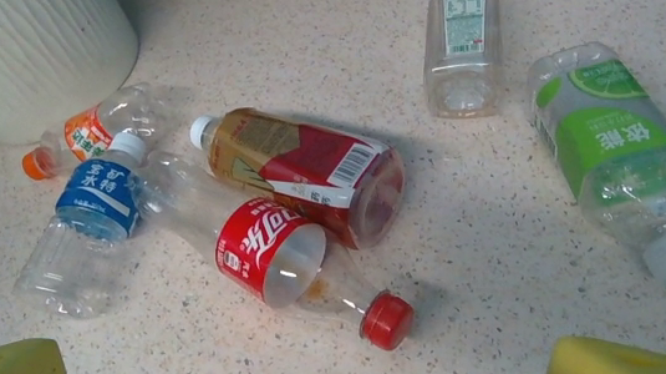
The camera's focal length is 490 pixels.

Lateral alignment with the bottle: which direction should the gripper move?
right
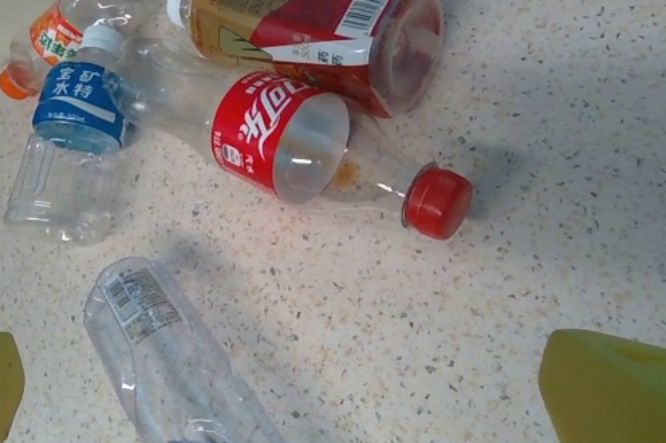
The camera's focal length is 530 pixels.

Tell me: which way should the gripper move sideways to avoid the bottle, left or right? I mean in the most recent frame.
right
